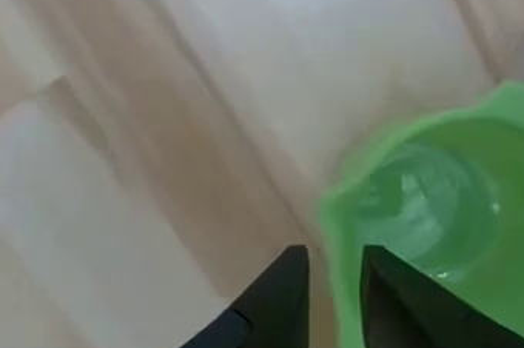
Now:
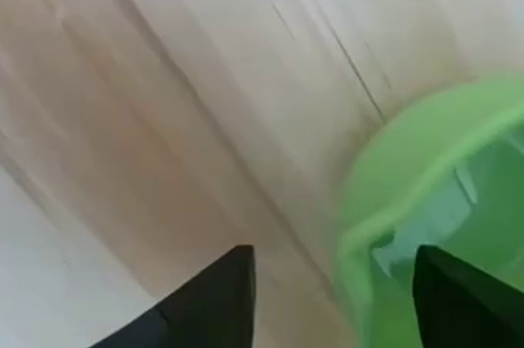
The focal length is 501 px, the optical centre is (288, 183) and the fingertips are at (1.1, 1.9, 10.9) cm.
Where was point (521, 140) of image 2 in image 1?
[443, 151]
